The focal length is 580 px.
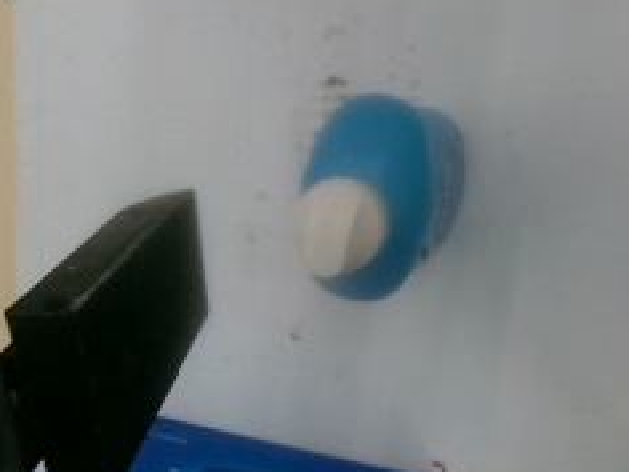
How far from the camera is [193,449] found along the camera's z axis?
428 millimetres

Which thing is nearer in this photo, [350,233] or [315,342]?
[350,233]

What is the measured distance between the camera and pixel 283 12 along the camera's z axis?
39.0cm

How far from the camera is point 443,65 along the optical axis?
1.182 ft

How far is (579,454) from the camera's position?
1.212 ft

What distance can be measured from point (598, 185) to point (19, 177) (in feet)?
1.426

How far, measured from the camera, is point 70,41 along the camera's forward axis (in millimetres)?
449

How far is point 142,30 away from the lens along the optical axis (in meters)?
0.427

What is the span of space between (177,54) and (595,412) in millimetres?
376

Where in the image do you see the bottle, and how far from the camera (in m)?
[390, 198], 0.211 m

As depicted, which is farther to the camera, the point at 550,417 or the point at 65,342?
the point at 550,417

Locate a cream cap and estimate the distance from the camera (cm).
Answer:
[339, 228], 19.3 cm

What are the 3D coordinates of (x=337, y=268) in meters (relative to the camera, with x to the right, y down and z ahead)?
(0.008, 0.011, 0.194)

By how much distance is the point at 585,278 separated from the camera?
13.87 inches

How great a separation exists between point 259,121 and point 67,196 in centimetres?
17.4

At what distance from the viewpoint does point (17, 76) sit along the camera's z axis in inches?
18.51

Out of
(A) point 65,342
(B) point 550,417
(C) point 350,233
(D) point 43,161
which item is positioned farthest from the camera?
(D) point 43,161

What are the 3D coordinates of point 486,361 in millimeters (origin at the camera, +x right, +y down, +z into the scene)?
(115, 83, 380)

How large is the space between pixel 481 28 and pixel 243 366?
0.953ft
